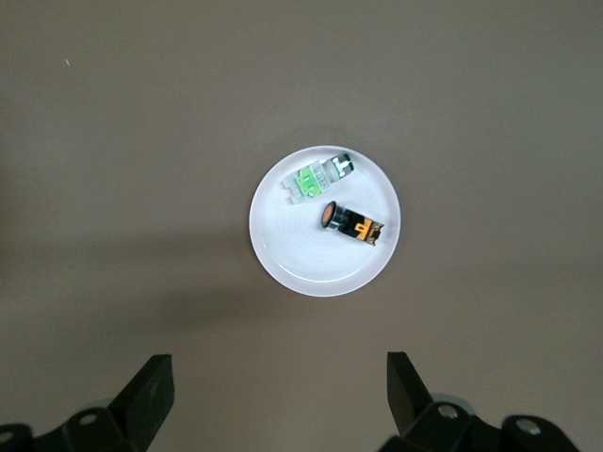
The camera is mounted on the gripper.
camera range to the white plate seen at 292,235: 45.5 centimeters
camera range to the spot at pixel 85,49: 41.5 centimeters
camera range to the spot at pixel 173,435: 48.0 centimeters
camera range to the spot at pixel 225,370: 47.3 centimeters
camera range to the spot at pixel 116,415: 11.2 centimeters
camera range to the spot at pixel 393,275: 47.2 centimeters
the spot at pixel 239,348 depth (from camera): 47.1 centimeters
